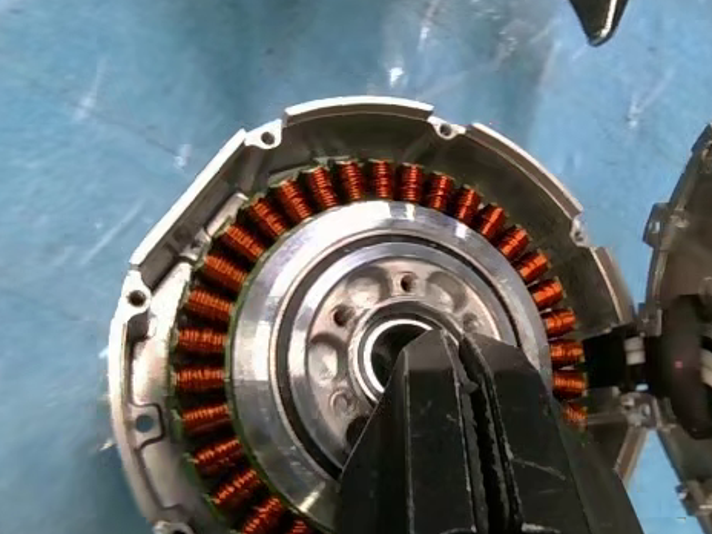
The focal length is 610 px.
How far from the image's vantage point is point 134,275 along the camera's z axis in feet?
0.30

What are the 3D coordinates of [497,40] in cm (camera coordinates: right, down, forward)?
(4.1, -6.6, 17.8)

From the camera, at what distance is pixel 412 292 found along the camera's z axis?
0.10 metres

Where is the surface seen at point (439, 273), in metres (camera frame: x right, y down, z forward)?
(0.015, 0.001, 0.107)

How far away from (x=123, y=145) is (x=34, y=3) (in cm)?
3.6

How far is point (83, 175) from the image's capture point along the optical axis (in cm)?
12.4

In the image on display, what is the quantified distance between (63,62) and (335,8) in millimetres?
68

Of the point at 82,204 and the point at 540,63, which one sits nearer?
the point at 82,204

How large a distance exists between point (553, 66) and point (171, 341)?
14.5 centimetres

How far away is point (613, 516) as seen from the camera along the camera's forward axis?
59mm

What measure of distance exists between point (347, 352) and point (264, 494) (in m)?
0.03

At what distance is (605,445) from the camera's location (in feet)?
0.35

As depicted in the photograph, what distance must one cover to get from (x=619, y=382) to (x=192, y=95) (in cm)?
10.7

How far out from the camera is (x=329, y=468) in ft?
0.30

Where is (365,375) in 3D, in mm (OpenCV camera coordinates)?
(2, 17, 97)

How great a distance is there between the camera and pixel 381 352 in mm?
100

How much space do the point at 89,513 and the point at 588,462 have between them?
0.08m

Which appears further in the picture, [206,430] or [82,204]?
[82,204]

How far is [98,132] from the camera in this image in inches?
5.04

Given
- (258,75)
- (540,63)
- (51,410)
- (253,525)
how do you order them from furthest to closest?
(540,63) → (258,75) → (51,410) → (253,525)

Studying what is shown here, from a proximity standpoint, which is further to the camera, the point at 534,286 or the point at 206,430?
the point at 534,286

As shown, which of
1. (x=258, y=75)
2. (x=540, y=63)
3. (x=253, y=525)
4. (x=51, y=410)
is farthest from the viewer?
(x=540, y=63)

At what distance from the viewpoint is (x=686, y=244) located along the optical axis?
0.338 feet
